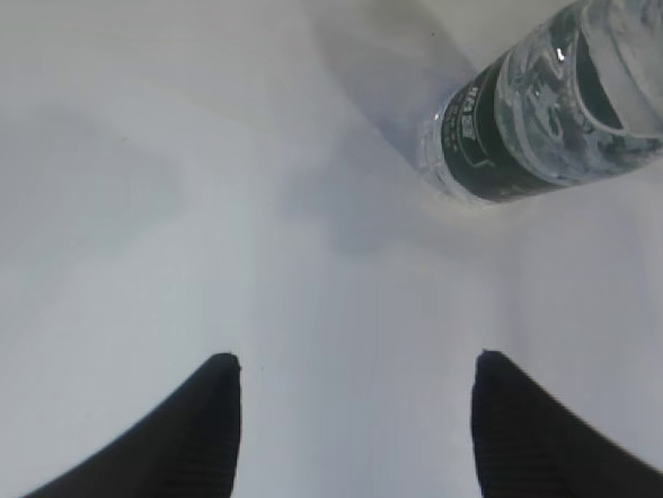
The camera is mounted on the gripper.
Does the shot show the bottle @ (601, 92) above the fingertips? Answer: yes
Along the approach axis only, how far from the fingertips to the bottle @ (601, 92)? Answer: ~6.6 cm
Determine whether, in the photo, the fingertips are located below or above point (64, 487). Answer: above
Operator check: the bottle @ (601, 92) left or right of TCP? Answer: right
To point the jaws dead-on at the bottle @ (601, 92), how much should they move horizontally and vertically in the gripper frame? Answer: right 7.0 cm, up 5.6 cm
